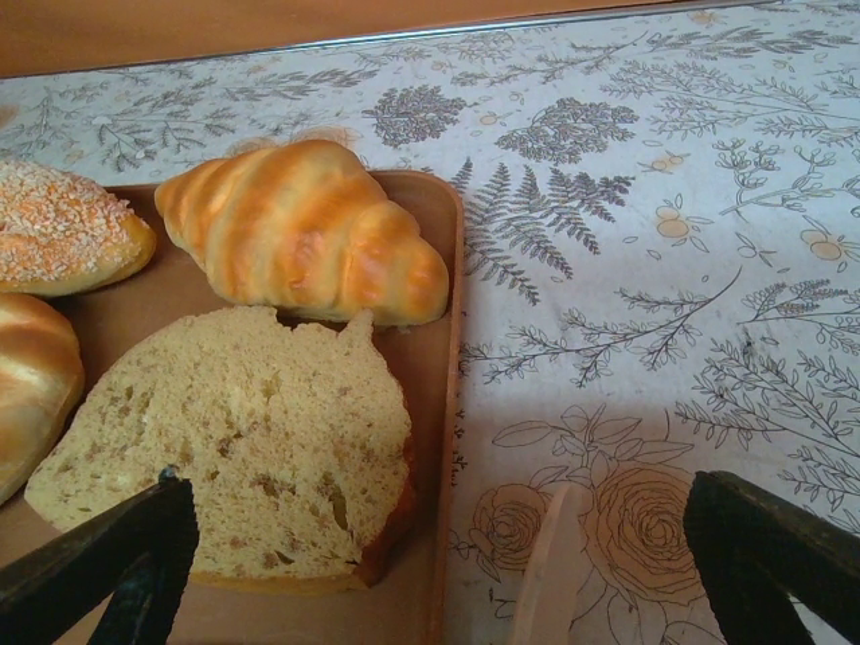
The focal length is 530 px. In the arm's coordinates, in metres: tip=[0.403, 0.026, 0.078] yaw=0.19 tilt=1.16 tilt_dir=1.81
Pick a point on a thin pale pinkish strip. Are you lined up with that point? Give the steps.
Thin pale pinkish strip: at (544, 571)
Spot straight below the gripper: (469, 591)
Error right in the image ≈ 0.021 m
Error up in the image ≈ 0.004 m
Image right, in the arm's axes = (cos(yaw), sin(yaw)) = (cos(0.19), sin(0.19)) = (0.982, 0.189)
Image up, in the arm's axes = (-sin(yaw), cos(yaw)) = (-0.189, 0.982)
Move = error right · image right + error up · image up = 0.021 · (0.982, 0.189) + 0.004 · (-0.189, 0.982) = (0.020, 0.008) m
Goal = tip + move = (0.403, 0.026) + (0.020, 0.008) = (0.423, 0.034) m
Length of the move = √(0.020² + 0.008²) = 0.022 m
Lined up (within 0.02 m)? 0.022 ≥ 0.02, so no
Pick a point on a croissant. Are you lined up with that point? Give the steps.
Croissant: at (303, 229)
Spot straight below the gripper: (469, 591)
Error right in the image ≈ -0.051 m
Error up in the image ≈ 0.110 m
Image right, in the arm's axes = (cos(yaw), sin(yaw)) = (cos(0.19), sin(0.19)) = (0.982, 0.189)
Image up, in the arm's axes = (-sin(yaw), cos(yaw)) = (-0.189, 0.982)
Move = error right · image right + error up · image up = -0.051 · (0.982, 0.189) + 0.110 · (-0.189, 0.982) = (-0.071, 0.098) m
Goal = tip + move = (0.403, 0.026) + (-0.071, 0.098) = (0.332, 0.124) m
Length of the move = √((-0.071)² + 0.098²) = 0.121 m
Lined up (within 0.02 m)? 0.121 ≥ 0.02, so no
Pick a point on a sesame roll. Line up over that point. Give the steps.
Sesame roll: at (61, 231)
Spot straight below the gripper: (469, 591)
Error right in the image ≈ -0.157 m
Error up in the image ≈ 0.129 m
Image right, in the arm's axes = (cos(yaw), sin(yaw)) = (cos(0.19), sin(0.19)) = (0.982, 0.189)
Image up, in the arm's axes = (-sin(yaw), cos(yaw)) = (-0.189, 0.982)
Move = error right · image right + error up · image up = -0.157 · (0.982, 0.189) + 0.129 · (-0.189, 0.982) = (-0.179, 0.097) m
Goal = tip + move = (0.403, 0.026) + (-0.179, 0.097) = (0.224, 0.123) m
Length of the move = √((-0.179)² + 0.097²) = 0.204 m
Lined up before moving (within 0.02 m)? 0.204 ≥ 0.02, so no
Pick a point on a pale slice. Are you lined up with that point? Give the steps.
Pale slice: at (242, 430)
Spot straight below the gripper: (469, 591)
Error right in the image ≈ -0.066 m
Error up in the image ≈ 0.041 m
Image right, in the arm's axes = (cos(yaw), sin(yaw)) = (cos(0.19), sin(0.19)) = (0.982, 0.189)
Image up, in the arm's axes = (-sin(yaw), cos(yaw)) = (-0.189, 0.982)
Move = error right · image right + error up · image up = -0.066 · (0.982, 0.189) + 0.041 · (-0.189, 0.982) = (-0.073, 0.028) m
Goal = tip + move = (0.403, 0.026) + (-0.073, 0.028) = (0.330, 0.054) m
Length of the move = √((-0.073)² + 0.028²) = 0.078 m
Lined up (within 0.02 m)? 0.078 ≥ 0.02, so no
